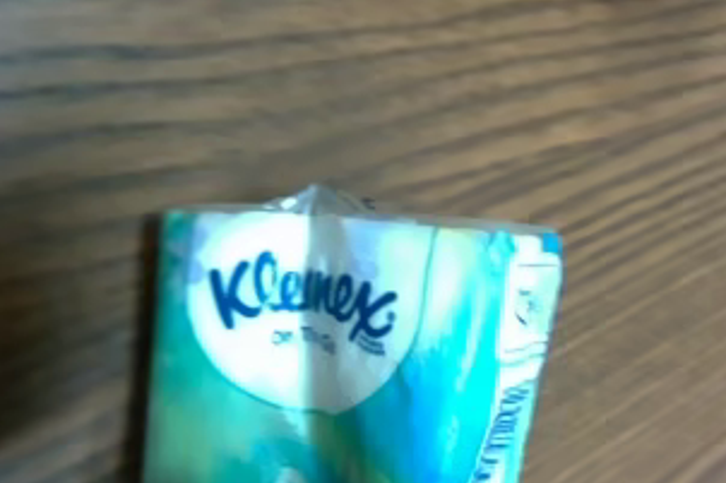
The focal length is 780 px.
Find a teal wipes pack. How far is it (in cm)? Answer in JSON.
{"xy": [356, 318], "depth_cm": 8.6}
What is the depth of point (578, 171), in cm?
17.0
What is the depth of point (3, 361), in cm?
10.8
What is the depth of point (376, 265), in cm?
8.5
